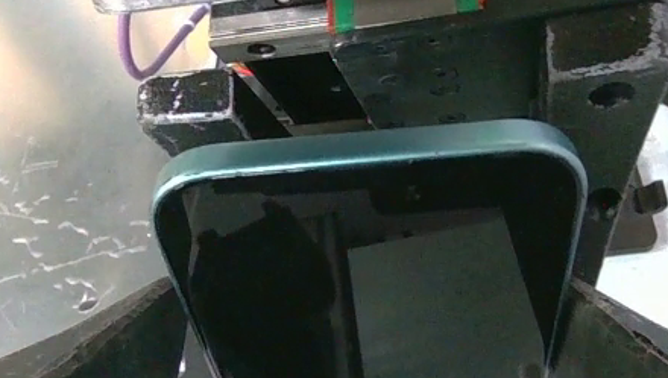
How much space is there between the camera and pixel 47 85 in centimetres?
53.9

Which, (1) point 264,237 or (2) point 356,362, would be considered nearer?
(1) point 264,237

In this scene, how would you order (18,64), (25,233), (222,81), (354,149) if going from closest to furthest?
(354,149)
(222,81)
(25,233)
(18,64)

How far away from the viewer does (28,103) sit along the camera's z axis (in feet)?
1.75

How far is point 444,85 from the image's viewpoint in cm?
13.6

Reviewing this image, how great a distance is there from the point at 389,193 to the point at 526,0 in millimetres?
44

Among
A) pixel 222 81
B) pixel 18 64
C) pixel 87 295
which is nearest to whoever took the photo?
pixel 222 81

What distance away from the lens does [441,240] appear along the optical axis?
112 millimetres

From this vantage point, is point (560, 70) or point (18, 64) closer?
point (560, 70)

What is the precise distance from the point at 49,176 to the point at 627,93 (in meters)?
0.46

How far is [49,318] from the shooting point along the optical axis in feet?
1.41

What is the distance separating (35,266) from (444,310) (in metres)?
0.40

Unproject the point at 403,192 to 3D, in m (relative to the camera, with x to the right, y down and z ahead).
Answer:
(0.011, 0.001, 0.105)

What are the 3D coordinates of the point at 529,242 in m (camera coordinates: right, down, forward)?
(0.034, 0.009, 0.113)

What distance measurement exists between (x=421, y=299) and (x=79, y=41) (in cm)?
51.3

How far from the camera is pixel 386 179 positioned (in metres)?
0.10

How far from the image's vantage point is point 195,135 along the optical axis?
13.1 centimetres

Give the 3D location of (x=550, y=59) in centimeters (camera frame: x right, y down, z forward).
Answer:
(3.7, -2.2, 11.1)

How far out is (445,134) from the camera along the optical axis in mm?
102

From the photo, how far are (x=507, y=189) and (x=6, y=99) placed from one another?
52.9 cm

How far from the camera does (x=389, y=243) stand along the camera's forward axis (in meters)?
0.11

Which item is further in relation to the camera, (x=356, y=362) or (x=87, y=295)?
(x=87, y=295)

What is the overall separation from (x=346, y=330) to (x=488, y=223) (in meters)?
0.04
